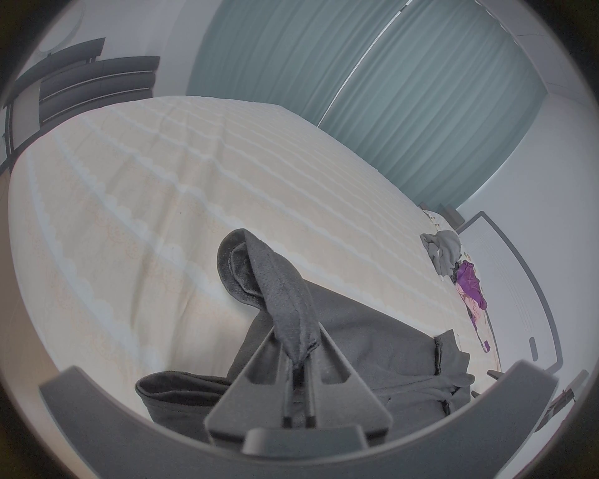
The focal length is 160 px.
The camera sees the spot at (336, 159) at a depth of 60.5 cm.
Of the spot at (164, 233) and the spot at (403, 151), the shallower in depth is the spot at (164, 233).
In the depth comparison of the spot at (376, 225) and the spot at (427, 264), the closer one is the spot at (376, 225).
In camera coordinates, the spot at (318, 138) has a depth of 74.7 cm.
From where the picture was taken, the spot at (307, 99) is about 113.5 cm away.
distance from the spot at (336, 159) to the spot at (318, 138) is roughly 24.8 cm
